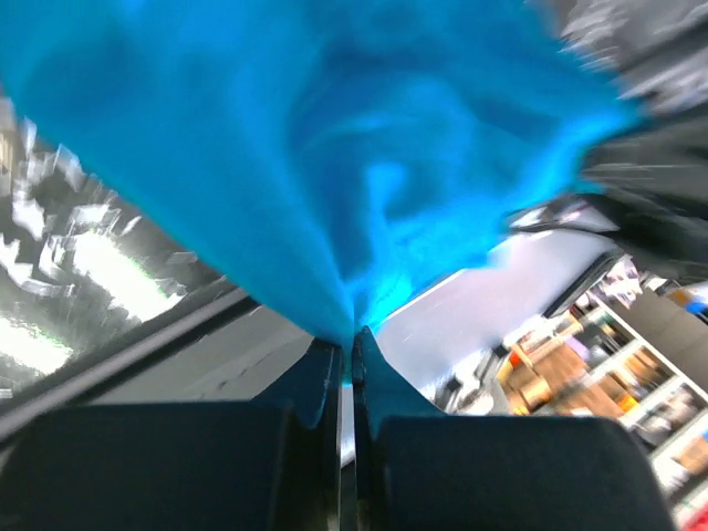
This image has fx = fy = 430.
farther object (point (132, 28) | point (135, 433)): point (132, 28)
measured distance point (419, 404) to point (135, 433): 5 cm
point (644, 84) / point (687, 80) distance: 7 cm
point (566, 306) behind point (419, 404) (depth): 79 cm
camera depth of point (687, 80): 41 cm
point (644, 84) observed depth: 38 cm
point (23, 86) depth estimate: 13 cm
